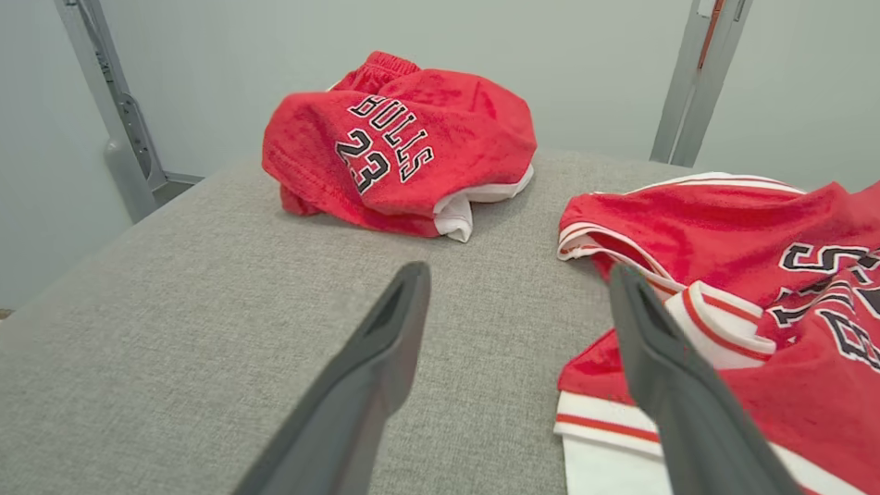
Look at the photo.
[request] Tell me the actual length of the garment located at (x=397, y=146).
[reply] approx. 17.4 centimetres
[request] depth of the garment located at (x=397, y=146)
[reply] approx. 28.6 centimetres
